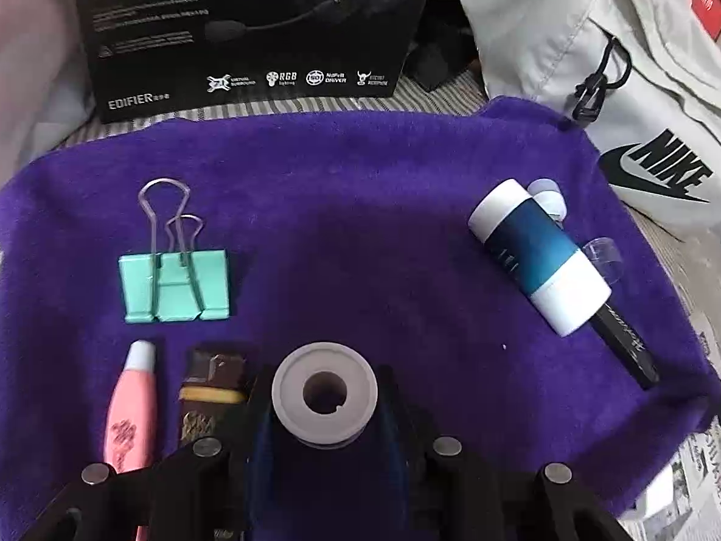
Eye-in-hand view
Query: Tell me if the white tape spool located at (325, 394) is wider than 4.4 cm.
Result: No
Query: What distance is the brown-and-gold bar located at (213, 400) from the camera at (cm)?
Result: 11.5 cm
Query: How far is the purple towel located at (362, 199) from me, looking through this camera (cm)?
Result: 18.2 cm
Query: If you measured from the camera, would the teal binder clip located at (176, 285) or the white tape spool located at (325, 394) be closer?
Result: The white tape spool
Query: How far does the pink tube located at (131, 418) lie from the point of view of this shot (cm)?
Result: 10.5 cm
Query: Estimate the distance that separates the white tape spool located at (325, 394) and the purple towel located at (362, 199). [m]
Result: 0.106 m
